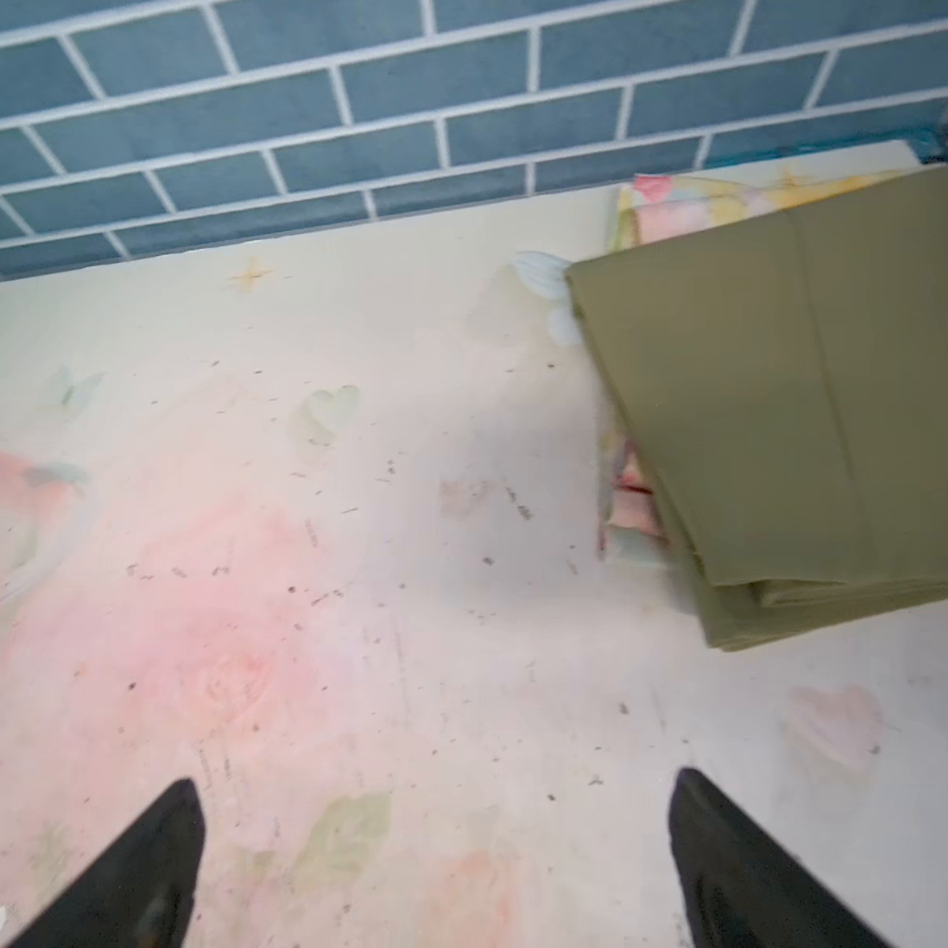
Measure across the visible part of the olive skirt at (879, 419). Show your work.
Physical size ≈ 18.8 cm
Opposite edges: (821, 200), (929, 602)
Apparent size = √((929 − 821)² + (602 − 200)²) = 416 px
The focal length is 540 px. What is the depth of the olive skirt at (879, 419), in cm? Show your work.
Distance = focal length × physical size / apparent size = 540 × 18.8 / 416 = 24.4 cm
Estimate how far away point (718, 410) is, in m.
0.249
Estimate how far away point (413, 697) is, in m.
0.263
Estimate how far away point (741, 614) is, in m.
0.227
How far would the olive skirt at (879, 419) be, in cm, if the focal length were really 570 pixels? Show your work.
Distance = focal length × physical size / apparent size = 570 × 18.8 / 416 = 25.8 cm
